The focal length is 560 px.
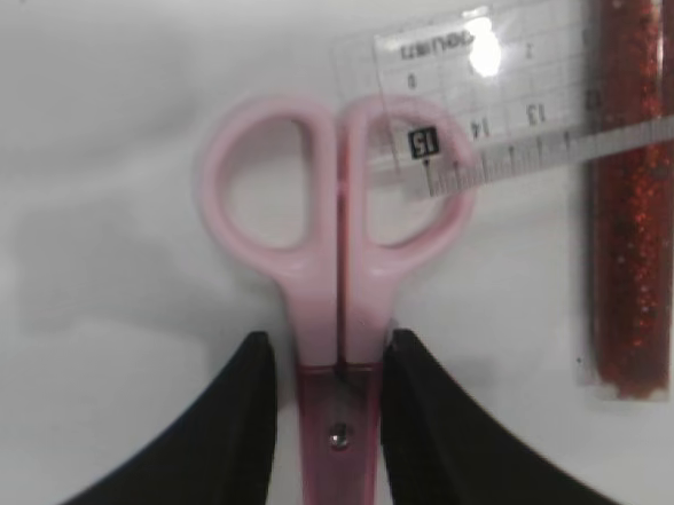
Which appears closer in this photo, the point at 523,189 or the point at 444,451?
the point at 444,451

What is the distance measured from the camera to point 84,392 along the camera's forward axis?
120 mm

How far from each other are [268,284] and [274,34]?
0.049m

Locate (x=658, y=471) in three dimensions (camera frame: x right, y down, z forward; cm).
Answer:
(7.9, 5.4, 14.2)

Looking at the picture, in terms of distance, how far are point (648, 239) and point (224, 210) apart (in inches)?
3.26

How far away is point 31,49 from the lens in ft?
0.323

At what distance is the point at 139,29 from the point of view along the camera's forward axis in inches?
3.91

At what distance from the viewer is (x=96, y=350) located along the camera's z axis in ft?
0.385

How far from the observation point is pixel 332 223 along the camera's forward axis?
108 mm

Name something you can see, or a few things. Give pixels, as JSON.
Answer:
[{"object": "clear ruler", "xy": [512, 92]}]

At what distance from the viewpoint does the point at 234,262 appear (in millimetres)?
114

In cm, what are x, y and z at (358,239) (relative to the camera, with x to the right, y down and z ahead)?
(0.4, -0.2, 11.0)

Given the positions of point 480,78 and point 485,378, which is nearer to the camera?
point 480,78

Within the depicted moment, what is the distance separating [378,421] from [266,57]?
79mm

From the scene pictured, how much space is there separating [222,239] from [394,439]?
50 mm

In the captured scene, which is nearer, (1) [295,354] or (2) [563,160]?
(2) [563,160]

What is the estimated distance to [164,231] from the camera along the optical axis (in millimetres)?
111

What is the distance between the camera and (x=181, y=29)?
0.100 metres
